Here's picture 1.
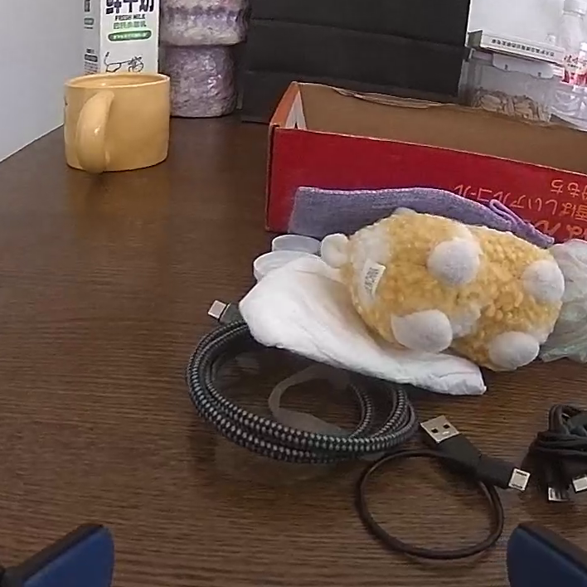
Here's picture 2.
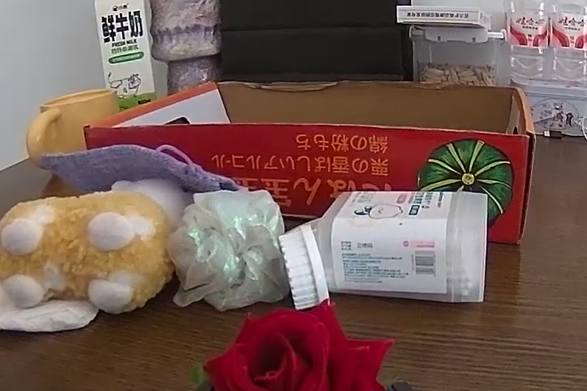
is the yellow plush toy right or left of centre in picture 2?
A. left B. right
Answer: A. left
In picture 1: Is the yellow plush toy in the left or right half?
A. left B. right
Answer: B. right
